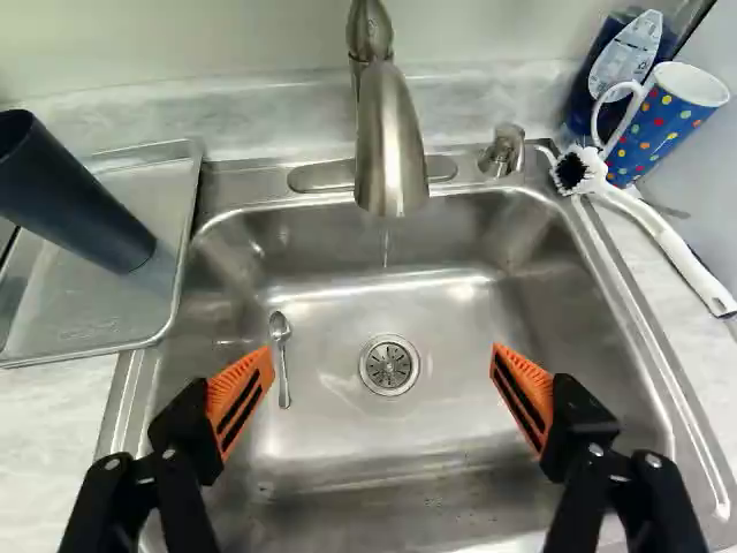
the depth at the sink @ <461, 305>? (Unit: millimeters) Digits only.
561

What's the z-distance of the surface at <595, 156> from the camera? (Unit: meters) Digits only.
0.371

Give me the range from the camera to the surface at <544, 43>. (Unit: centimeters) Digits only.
38.2

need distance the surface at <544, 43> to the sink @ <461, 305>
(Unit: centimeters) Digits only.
43.2

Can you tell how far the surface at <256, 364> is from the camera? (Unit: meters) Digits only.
0.158

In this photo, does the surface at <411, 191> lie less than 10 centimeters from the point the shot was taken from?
No

